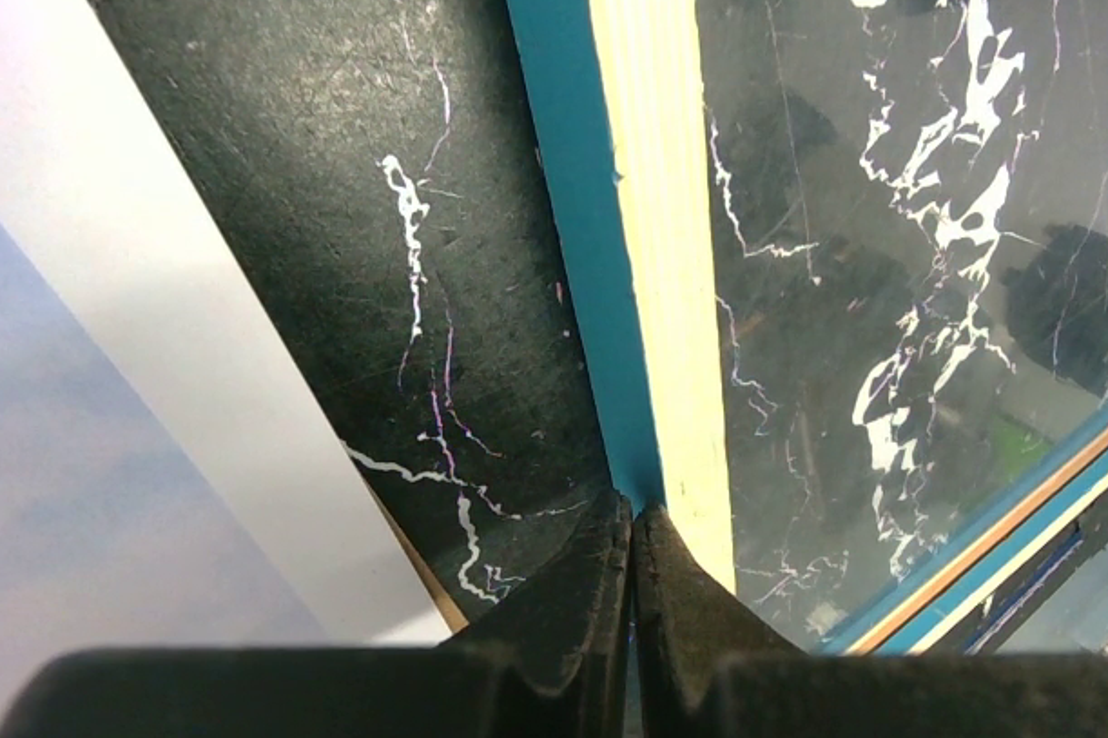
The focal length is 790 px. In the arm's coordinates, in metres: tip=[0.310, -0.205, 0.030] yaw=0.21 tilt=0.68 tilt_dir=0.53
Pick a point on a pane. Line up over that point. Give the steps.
Pane: at (1000, 136)
Spot straight below the gripper: (592, 469)
Gap right in the picture ≈ 0.116 m
Gap up in the picture ≈ 0.043 m
Picture right, in the arm's axes = (cos(yaw), sin(yaw)) = (cos(0.21), sin(0.21)) = (0.978, 0.208)
Picture up, in the arm's axes = (-sin(yaw), cos(yaw)) = (-0.208, 0.978)
Move = gap right × picture right + gap up × picture up = 0.116 × (0.978, 0.208) + 0.043 × (-0.208, 0.978) = (0.105, 0.066) m
Goal = tip + move = (0.310, -0.205) + (0.105, 0.066) = (0.415, -0.139) m
Length of the move = √(0.105² + 0.066²) = 0.124 m
Already lined up (within 0.02 m)? 0.124 ≥ 0.02, so no
